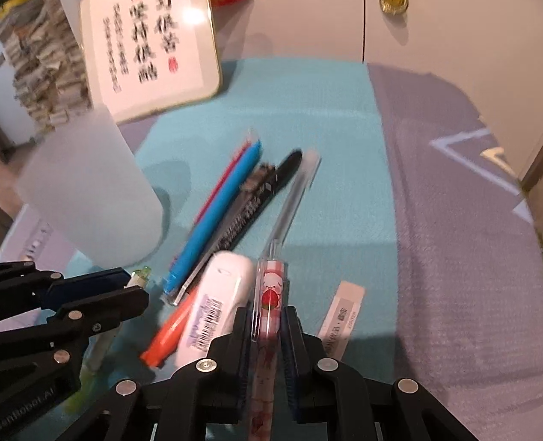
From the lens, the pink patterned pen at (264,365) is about 4.2 in away.
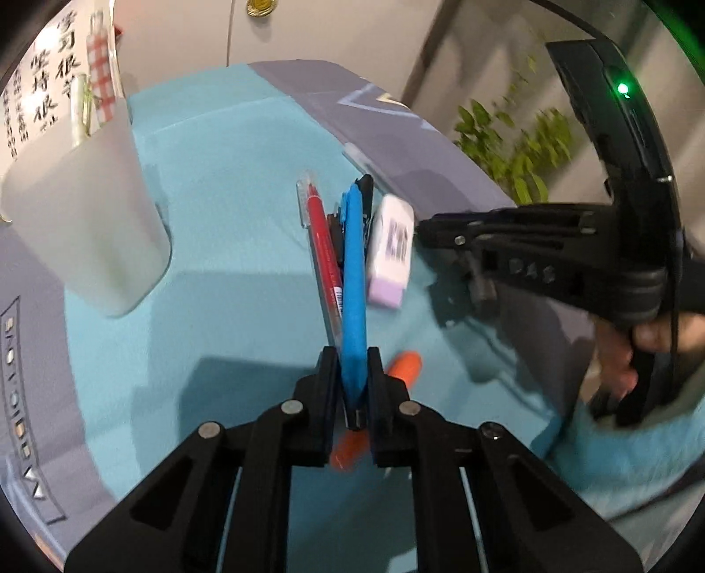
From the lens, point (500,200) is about 9.7 in away.
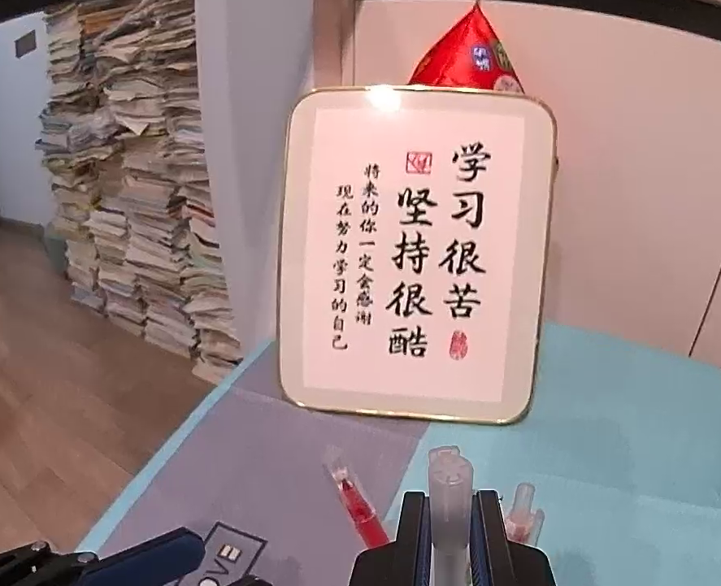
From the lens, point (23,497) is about 36.1 in away.
